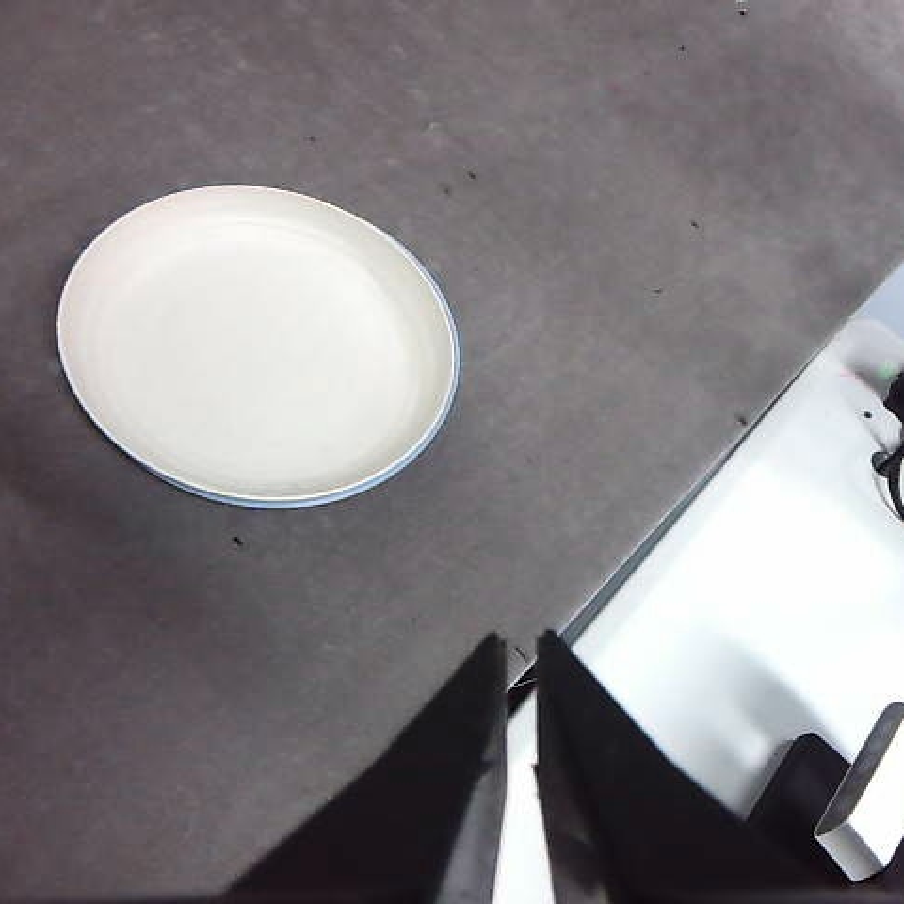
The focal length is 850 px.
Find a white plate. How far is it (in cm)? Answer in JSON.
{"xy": [255, 339], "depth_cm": 48.9}
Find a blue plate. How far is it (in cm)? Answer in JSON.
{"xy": [443, 403], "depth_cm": 49.0}
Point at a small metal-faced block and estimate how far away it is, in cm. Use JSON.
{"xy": [887, 791], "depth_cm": 37.8}
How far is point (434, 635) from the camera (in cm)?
44.4
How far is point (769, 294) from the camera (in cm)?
61.5
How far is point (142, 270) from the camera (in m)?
0.479
